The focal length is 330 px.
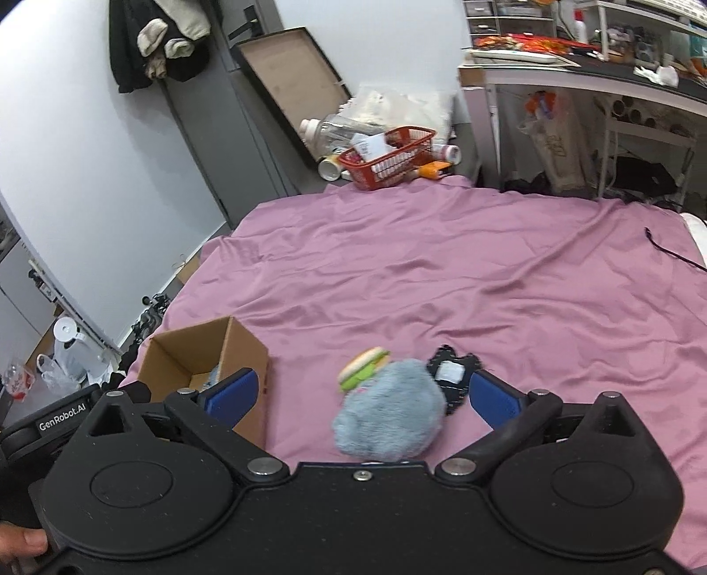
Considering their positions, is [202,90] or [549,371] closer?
[549,371]

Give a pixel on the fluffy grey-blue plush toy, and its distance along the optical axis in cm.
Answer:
(389, 409), 23.9 cm

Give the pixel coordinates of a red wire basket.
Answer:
[389,157]

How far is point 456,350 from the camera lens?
33.2 centimetres

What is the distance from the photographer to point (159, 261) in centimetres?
133.9

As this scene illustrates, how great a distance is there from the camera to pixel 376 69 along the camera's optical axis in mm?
859

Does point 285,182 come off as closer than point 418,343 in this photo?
No

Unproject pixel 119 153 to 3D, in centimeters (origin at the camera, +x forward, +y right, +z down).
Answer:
(104.6, -104.8, -59.6)

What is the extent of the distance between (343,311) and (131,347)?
1.111m

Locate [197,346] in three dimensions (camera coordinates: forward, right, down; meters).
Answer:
(0.381, -0.210, 0.071)

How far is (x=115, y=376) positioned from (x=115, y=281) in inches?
19.00

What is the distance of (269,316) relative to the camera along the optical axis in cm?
45.8

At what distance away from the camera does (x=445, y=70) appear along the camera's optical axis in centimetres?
78.3

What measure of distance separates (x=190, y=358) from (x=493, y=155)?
0.687m

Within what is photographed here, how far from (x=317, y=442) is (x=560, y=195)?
810 mm

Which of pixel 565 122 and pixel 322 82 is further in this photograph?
pixel 322 82

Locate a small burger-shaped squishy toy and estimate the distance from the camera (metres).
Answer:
(363, 368), 0.305 metres

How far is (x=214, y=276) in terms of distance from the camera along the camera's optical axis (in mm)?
571

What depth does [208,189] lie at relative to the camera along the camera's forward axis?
1.536m

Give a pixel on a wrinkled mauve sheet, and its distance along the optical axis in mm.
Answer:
(442, 274), 419 mm

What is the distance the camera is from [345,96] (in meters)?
0.943
